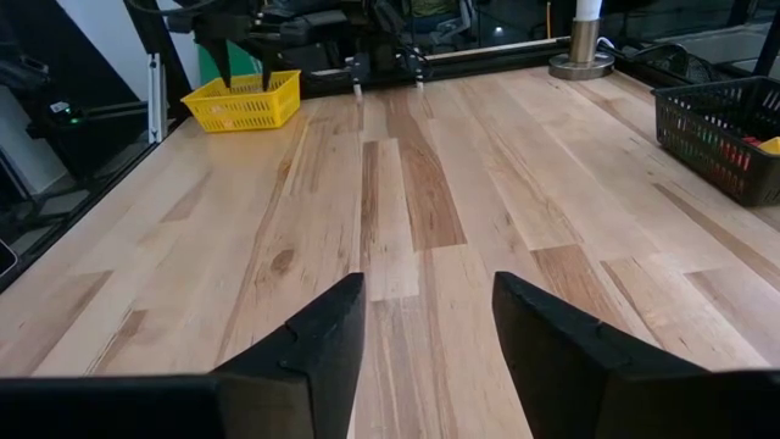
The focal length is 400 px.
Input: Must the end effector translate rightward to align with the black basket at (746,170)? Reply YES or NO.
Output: YES
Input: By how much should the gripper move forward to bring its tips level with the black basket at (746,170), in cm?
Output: 19.9 centimetres
